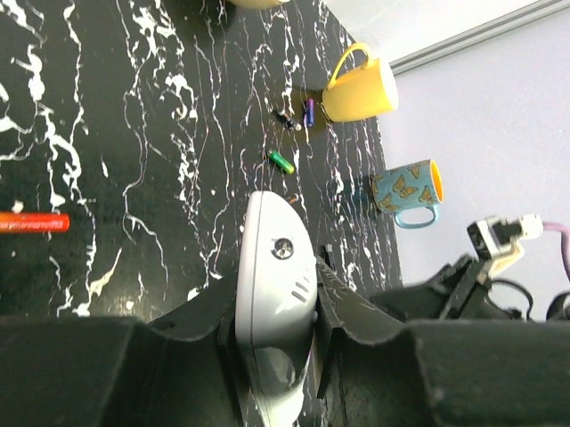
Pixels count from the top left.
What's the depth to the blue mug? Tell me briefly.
The camera sees the blue mug at a depth of 64.7 cm.
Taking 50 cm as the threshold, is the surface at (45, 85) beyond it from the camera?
nope
